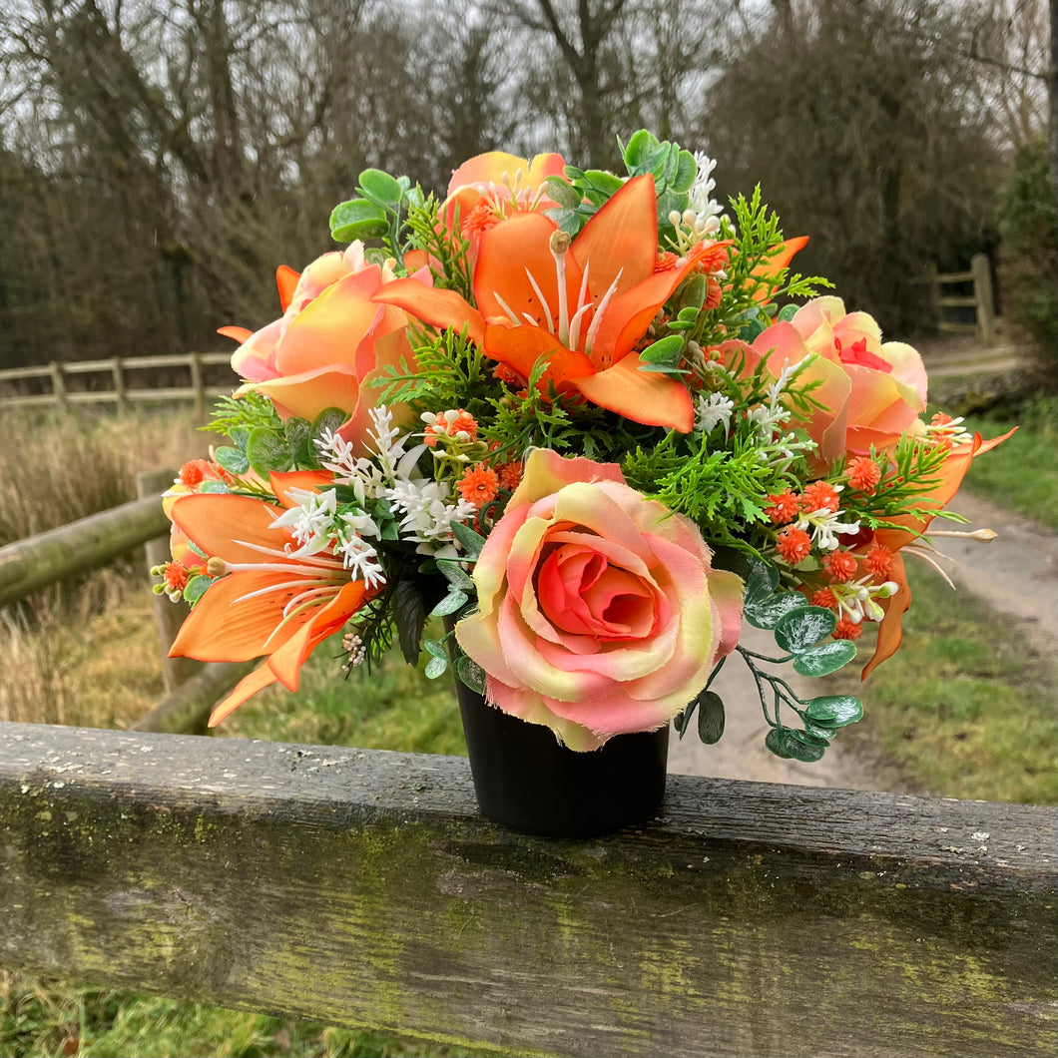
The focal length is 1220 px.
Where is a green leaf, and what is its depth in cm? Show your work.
Location: (408, 618)
Endpoints: (405, 579), (411, 664)
Apparent span = √((411 - 405)² + (664 - 579)²) = 85 px
Real span ≈ 3.6 cm
Distance = focal length × real span / apparent span = 1220 × 3.6 / 85 = 51.7 cm
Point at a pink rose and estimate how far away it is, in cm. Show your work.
Location: (596, 605)
Endpoints: (532, 451), (649, 730)
Apparent span = √((649 - 532)² + (730 - 451)²) = 303 px
Real span ≈ 11.1 cm
Distance = focal length × real span / apparent span = 1220 × 11.1 / 303 = 44.7 cm
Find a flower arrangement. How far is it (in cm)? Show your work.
Location: (562, 455)
Endpoints: (188, 468), (993, 442)
Apparent span = √((993 - 188)² + (468 - 442)²) = 805 px
Real span ≈ 32.3 cm
Distance = focal length × real span / apparent span = 1220 × 32.3 / 805 = 49.0 cm
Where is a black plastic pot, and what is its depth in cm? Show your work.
Location: (560, 775)
Endpoints: (466, 752), (662, 797)
Apparent span = √((662 - 466)² + (797 - 752)²) = 201 px
Real span ≈ 8.9 cm
Distance = focal length × real span / apparent span = 1220 × 8.9 / 201 = 54.0 cm
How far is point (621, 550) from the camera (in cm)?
44.1
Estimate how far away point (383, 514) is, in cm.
47.9
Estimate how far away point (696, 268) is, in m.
0.490
